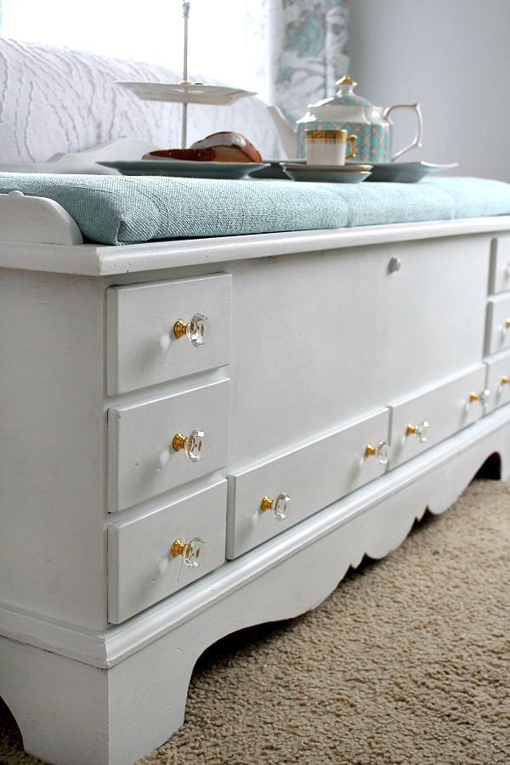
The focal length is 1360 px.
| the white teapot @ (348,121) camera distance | 2.19 m |
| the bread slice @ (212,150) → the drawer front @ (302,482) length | 0.48 m |
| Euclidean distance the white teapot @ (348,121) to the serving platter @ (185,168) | 0.51 m |
